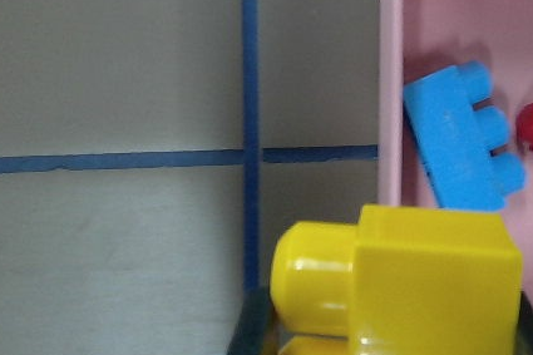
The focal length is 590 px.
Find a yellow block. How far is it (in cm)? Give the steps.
Pixel: (416, 284)
Endpoints: (275, 304), (518, 304)
Span in the image = 518 - 275 = 243 px
Physical span ≈ 5.8 cm
Distance = focal length * physical span / span in the image = 590 * 5.8 / 243 = 14.1 cm
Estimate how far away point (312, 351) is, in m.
0.148
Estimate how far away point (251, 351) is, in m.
0.124
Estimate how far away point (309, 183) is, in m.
0.387
